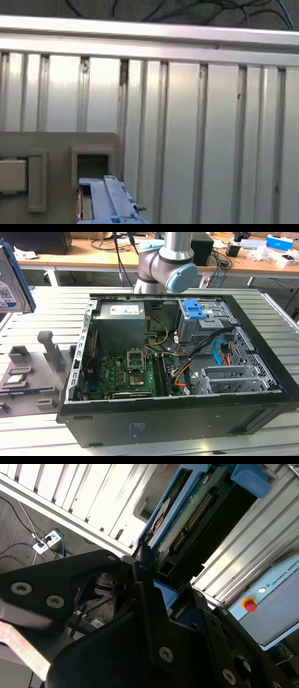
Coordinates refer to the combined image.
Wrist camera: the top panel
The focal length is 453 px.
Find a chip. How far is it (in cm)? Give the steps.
Position in the image: (7, 176)
Edge pixels: (9, 158), (9, 194)
Size in the image = 194 - 158 = 36 px
Physical size ≈ 3.4 cm
Depth = focal length · physical size / size in the image = 453 · 3.4 / 36 = 42.8 cm
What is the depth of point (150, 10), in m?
1.308
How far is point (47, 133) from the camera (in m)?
0.443
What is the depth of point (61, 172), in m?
0.440
